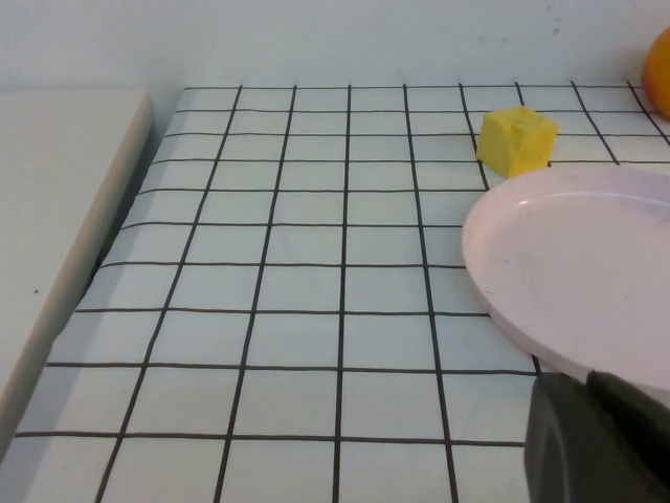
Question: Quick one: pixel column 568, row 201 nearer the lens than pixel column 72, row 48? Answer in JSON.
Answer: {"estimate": true}

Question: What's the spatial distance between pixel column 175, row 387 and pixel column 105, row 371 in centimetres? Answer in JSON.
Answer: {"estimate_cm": 4.6}

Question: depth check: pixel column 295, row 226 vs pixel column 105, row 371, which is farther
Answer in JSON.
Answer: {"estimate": "pixel column 295, row 226"}

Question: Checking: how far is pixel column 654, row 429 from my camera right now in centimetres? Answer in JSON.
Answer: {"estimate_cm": 9.4}

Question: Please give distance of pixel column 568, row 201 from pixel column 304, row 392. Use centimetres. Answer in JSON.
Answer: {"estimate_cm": 27.4}

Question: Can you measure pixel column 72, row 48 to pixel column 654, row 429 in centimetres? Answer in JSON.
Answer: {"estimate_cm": 67.7}

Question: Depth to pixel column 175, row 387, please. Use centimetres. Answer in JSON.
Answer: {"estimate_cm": 37.5}

